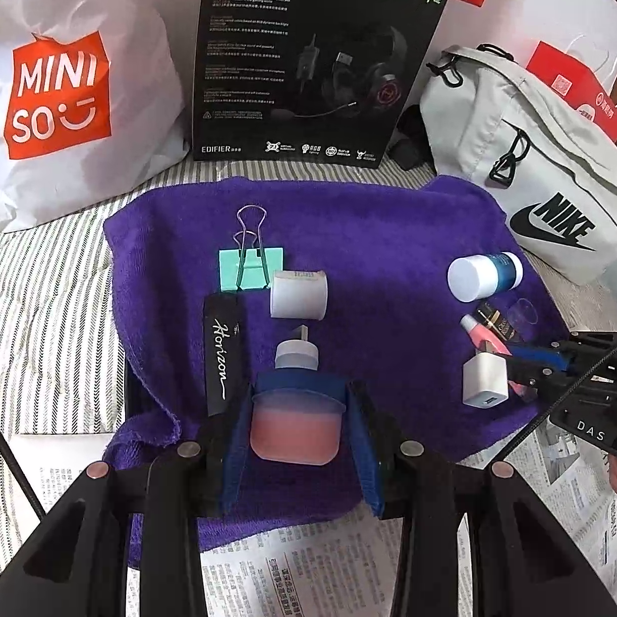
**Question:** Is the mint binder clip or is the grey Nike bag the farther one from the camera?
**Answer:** the grey Nike bag

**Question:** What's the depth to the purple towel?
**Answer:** ~24.7 centimeters

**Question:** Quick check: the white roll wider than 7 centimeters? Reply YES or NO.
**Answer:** NO

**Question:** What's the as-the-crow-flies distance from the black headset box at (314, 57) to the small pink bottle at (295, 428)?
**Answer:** ~28.0 centimeters

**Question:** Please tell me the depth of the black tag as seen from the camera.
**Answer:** ~16.3 centimeters

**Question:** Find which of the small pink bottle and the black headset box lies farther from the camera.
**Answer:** the black headset box

